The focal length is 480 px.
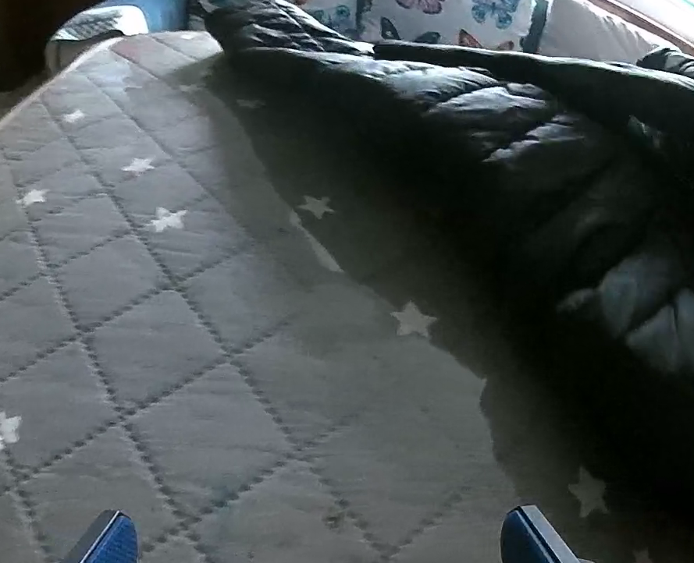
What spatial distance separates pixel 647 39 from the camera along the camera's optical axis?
159.1cm

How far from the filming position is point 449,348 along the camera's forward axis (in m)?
0.270

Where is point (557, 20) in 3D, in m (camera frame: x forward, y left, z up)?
(1.665, -0.868, 1.123)

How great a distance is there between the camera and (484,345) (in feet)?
0.902

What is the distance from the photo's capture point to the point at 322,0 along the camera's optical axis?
5.634ft

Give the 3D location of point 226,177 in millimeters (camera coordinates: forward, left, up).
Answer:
(357, 89, 82)

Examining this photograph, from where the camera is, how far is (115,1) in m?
1.343

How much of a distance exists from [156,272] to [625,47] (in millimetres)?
2118

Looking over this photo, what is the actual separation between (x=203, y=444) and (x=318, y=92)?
287 mm

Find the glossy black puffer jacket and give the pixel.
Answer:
(670, 239)

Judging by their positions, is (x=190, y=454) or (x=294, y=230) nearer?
(x=190, y=454)

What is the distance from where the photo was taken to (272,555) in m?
0.176

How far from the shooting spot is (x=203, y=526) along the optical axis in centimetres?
18.0

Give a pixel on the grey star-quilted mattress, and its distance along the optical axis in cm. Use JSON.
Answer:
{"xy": [128, 334], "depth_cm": 24.3}

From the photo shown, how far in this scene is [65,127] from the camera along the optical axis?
400 millimetres

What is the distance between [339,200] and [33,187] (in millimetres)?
247

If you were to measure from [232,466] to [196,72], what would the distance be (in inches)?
18.31

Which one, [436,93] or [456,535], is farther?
[436,93]

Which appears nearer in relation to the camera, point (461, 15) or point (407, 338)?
point (407, 338)
